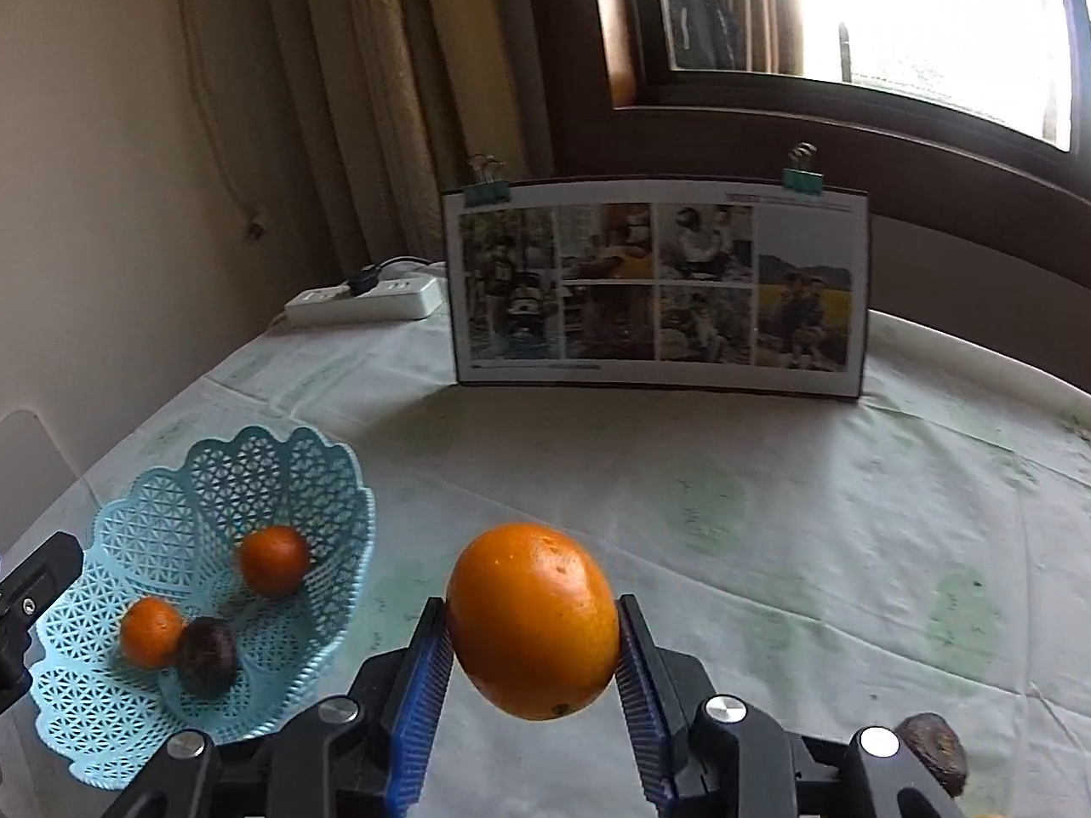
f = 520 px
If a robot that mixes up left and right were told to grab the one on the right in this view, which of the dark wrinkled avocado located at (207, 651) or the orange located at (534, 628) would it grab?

the dark wrinkled avocado

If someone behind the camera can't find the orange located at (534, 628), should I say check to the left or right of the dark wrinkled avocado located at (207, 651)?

right

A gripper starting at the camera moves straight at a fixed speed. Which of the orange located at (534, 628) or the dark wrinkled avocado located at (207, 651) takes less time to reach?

the orange

